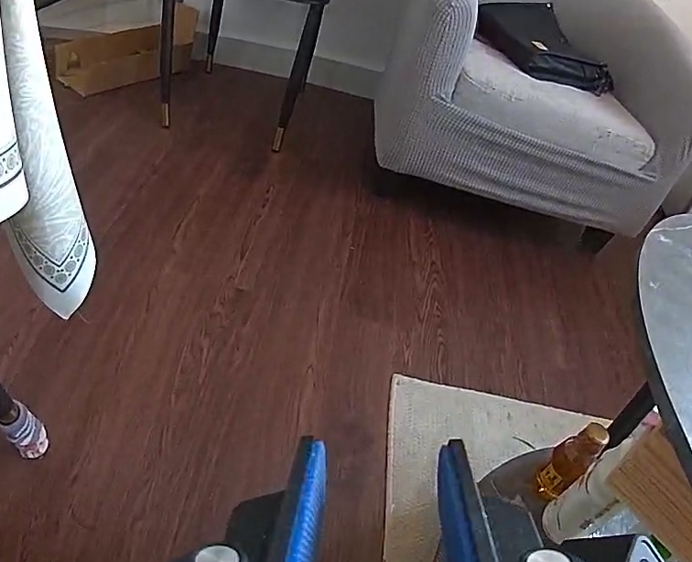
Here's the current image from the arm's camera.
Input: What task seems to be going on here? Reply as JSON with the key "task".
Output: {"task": "unclear; a two-jawed gripper is held open above the floor of a room, not holding anything"}
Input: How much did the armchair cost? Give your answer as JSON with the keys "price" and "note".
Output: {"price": null, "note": "The price of the armchair can't be told from a photo."}
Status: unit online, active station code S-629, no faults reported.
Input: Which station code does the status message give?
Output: The station code is S-629.
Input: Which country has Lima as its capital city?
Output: Lima is the capital of Peru.
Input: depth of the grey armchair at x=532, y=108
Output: 1.056 m
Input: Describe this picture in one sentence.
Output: A gripper with blue-lined jaws points into a room with a dark reddish-brown wood floor, a grey armchair with a black bag on it, a pale rug, and a round table with a bottle beneath it.
